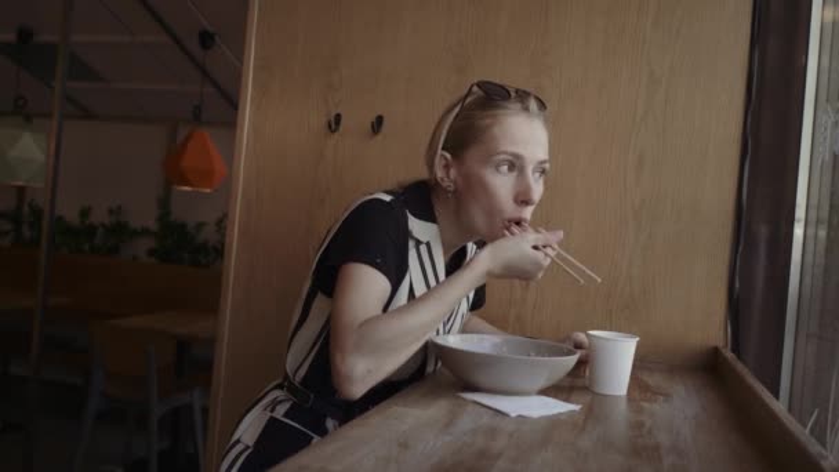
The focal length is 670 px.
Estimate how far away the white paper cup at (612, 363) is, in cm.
128.8
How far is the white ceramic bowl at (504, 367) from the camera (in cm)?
115.2
